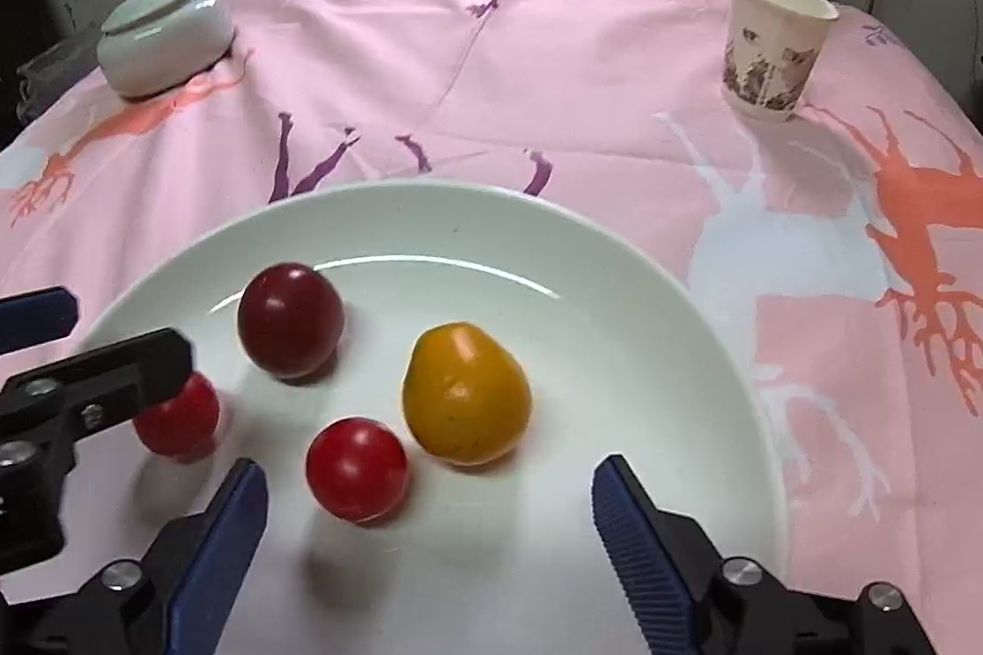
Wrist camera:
With two side-by-side cameras at this spot, which would have the smaller pixel offset between views: the lidded white ceramic jar or the dark red plum? Answer: the lidded white ceramic jar
If a spotlight sweeping sideways lit the lidded white ceramic jar first and then the paper cup, which way was it moving, left or right? Answer: right
If the camera moved only as far as the dark red plum is away, would it still fall short of the lidded white ceramic jar? Answer: yes
If a portrait-mode effect kept the foreground crisp and blurred the background, which of the yellow fruit at column 465, row 393 or the paper cup would end up blurrier? Answer: the paper cup
From the viewpoint of someone facing the lens, which side is the lidded white ceramic jar on when compared to the yellow fruit at column 465, row 393, right or left? Answer: right
Which way does the yellow fruit at column 465, row 393 slide in the picture if it's pulled away from the paper cup, right or left? Answer: left
